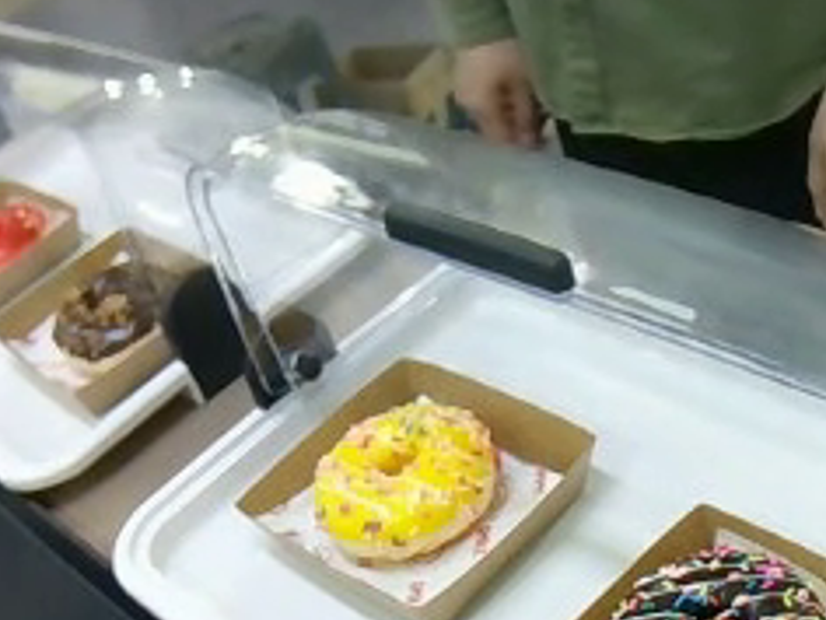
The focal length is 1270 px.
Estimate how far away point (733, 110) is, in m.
0.828
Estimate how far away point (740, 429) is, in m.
0.641
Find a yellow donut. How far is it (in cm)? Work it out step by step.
Location: (407, 481)
Endpoints: (321, 516), (491, 452)
Size in pixels = √((491 - 321)² + (516 - 452)²) = 182 px
Actual size ≈ 9.1 cm
Depth = focal length · actual size / size in pixels = 1270 · 9.1 / 182 = 63.5 cm
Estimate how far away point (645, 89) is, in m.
0.826
